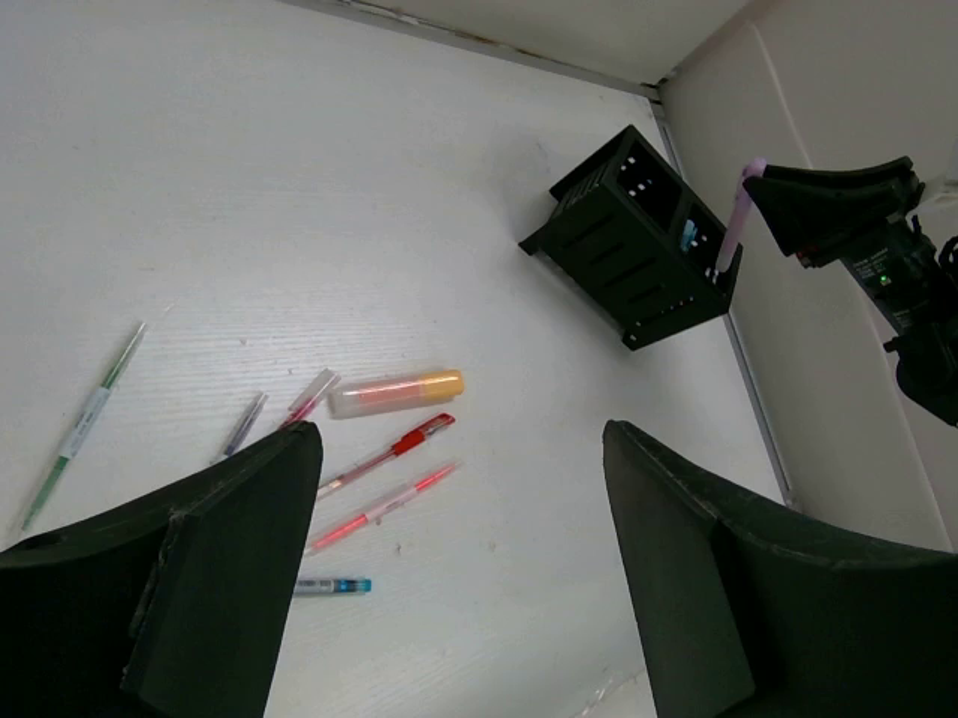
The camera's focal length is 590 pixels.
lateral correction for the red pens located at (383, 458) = left
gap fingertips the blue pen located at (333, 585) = 12.7 inches
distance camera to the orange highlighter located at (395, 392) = 19.0 inches
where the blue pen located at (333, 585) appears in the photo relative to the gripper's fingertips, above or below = below
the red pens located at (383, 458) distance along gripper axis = 6.3 inches
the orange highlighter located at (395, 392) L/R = left
